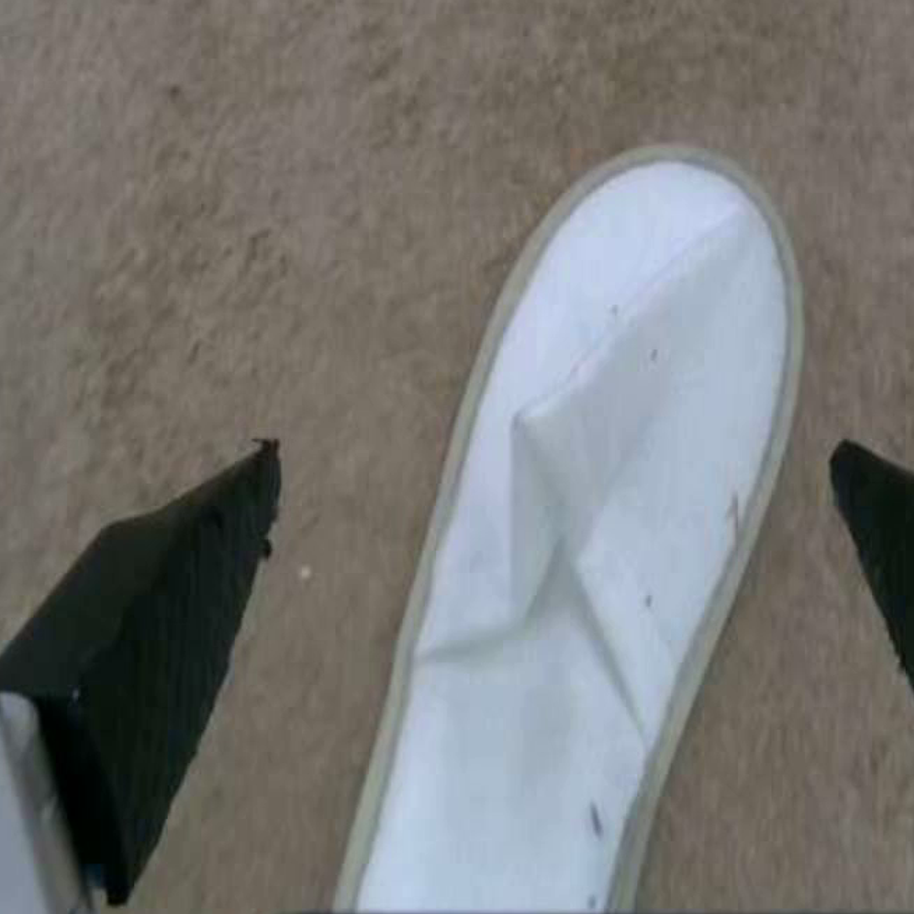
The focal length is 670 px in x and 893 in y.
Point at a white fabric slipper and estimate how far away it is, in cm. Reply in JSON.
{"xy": [603, 556], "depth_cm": 21.0}
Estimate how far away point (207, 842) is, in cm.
21.5
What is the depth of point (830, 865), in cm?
20.8
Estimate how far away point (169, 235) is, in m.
0.27
